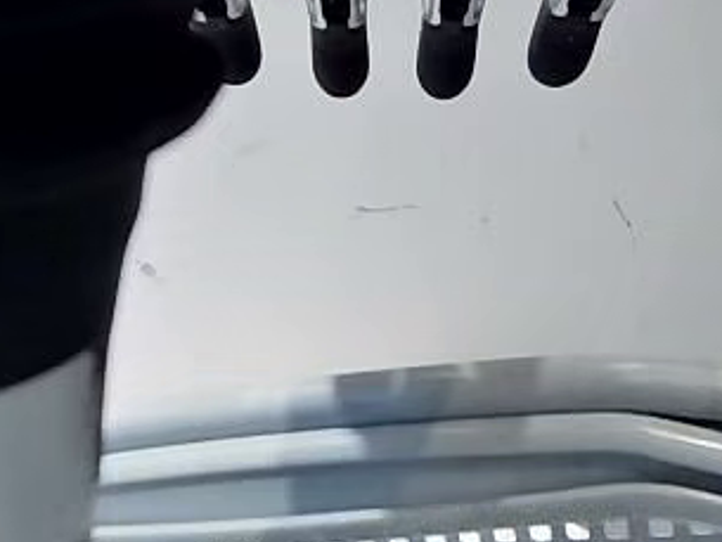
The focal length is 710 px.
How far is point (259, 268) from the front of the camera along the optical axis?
1.947ft

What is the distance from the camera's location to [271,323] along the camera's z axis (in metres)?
0.616

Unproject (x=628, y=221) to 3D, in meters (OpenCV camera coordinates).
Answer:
(0.193, -0.037, 0.528)

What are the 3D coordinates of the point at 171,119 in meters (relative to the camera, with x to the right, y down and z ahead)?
(-0.017, -0.014, 0.063)

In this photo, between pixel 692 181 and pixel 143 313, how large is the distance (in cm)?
45.2

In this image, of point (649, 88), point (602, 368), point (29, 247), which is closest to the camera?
point (29, 247)

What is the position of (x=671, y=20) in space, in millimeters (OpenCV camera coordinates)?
(200, -162, 456)

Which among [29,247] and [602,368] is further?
[602,368]

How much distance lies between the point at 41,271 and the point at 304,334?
0.558 metres

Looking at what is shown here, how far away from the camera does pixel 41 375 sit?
7.0cm

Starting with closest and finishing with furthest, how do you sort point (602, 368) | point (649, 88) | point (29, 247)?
point (29, 247)
point (602, 368)
point (649, 88)

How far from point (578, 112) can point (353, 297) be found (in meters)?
0.227

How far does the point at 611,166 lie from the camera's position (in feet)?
1.676

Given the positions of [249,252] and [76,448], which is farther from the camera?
[249,252]

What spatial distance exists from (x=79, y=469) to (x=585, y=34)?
136 millimetres

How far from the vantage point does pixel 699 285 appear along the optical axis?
21.37 inches

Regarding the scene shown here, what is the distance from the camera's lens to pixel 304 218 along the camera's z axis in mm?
568

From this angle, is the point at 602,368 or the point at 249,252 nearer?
the point at 602,368

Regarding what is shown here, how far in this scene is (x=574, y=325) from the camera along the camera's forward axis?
575 millimetres

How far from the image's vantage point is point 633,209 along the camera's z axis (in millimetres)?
523

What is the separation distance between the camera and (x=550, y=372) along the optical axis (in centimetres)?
13.7

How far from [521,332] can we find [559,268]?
0.064 metres

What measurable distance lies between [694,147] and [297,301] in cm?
32.1
